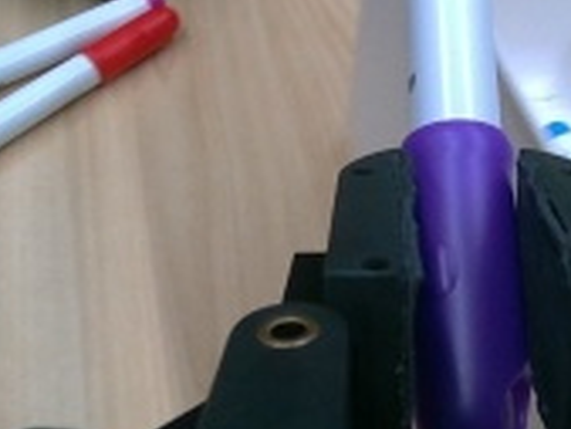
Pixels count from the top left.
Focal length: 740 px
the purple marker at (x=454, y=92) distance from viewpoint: 4.9in
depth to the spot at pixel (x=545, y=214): 3.4in
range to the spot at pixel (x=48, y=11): 13.8in
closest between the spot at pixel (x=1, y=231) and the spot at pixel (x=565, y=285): The spot at pixel (x=565, y=285)
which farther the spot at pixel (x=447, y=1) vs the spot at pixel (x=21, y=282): The spot at pixel (x=21, y=282)
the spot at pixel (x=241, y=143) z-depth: 12.4in
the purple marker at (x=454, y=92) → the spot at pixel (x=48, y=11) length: 10.8in
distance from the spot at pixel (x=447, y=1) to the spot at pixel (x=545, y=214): 2.6in
